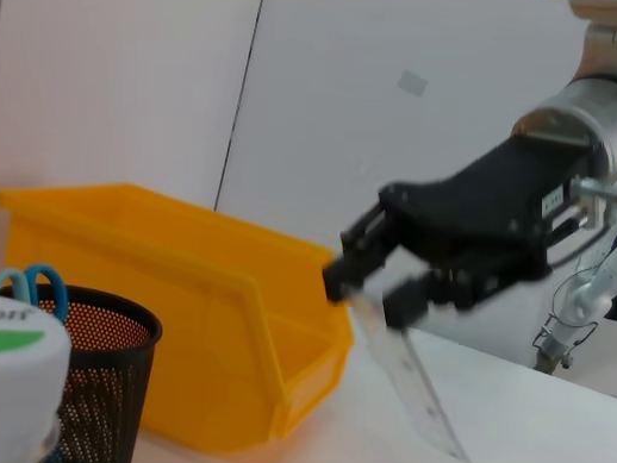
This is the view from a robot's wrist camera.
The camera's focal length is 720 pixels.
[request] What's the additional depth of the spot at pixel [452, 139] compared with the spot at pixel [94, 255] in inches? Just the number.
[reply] 14.6
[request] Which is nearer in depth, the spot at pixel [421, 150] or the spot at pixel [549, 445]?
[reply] spot at pixel [549, 445]
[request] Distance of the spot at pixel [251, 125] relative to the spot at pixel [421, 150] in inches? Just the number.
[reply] 8.0
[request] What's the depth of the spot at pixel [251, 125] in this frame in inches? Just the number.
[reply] 34.2
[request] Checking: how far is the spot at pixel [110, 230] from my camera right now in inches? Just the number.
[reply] 16.6
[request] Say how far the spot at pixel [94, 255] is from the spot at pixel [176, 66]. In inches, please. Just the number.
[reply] 13.1
